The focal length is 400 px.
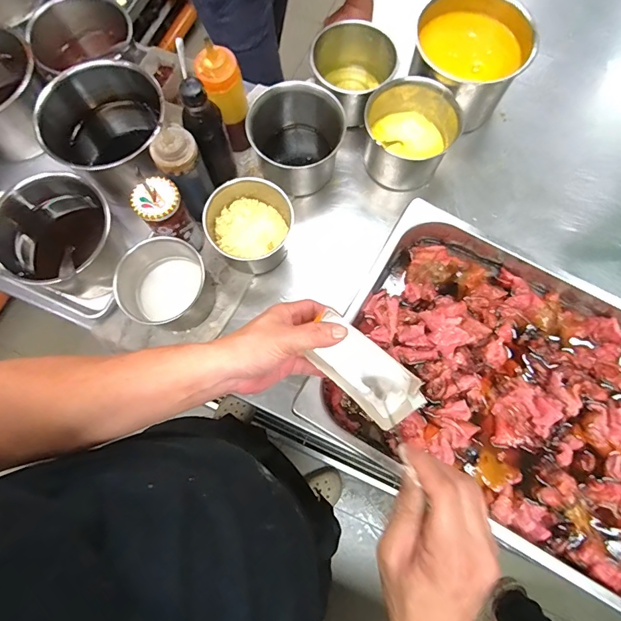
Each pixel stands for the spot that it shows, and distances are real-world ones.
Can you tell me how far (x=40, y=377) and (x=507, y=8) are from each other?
0.762m

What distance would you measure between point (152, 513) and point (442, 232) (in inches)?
18.67

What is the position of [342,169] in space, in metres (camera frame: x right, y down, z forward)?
(0.055, -0.247, 0.709)

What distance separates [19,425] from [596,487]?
2.024ft

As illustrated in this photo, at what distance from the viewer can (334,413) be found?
51.6 cm

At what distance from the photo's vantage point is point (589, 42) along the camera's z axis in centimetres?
77.4

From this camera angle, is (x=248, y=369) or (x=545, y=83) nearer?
(x=248, y=369)

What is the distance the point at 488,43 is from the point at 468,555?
2.256ft

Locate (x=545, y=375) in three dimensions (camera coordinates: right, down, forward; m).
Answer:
(0.302, 0.084, 0.519)

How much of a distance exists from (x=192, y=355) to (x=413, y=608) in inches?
10.17

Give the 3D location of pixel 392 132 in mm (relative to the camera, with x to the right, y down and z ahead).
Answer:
(137, -297, 673)

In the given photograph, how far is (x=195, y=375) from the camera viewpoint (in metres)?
0.374

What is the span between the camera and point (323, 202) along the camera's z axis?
0.678 meters

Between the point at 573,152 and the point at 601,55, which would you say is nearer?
the point at 573,152

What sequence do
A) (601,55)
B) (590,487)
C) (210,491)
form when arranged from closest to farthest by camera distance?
(210,491), (590,487), (601,55)

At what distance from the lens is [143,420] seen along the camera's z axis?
376 mm

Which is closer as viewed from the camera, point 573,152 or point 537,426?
point 537,426

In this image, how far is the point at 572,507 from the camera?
0.478 m

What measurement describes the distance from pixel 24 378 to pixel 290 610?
296 millimetres

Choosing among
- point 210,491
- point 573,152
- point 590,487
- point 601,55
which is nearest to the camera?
point 210,491

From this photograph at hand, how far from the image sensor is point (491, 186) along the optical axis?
0.684 m

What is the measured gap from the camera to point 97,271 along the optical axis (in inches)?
23.82

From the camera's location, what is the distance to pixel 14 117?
0.616 meters
